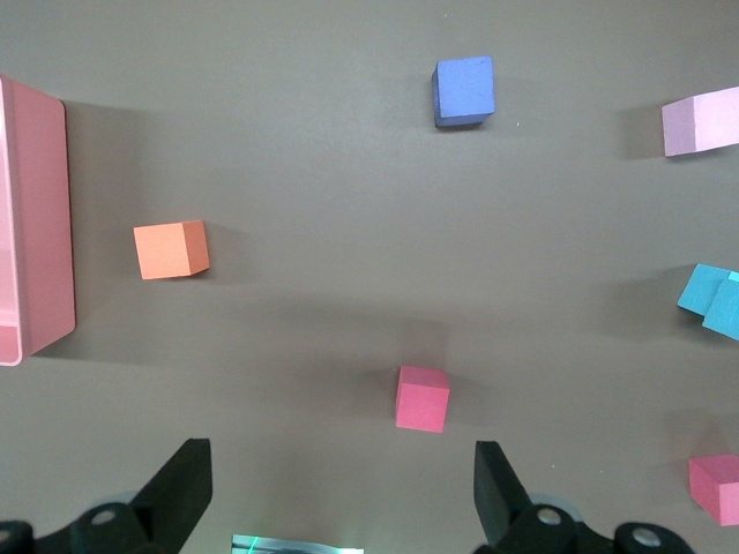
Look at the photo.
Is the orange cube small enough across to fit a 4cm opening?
nope
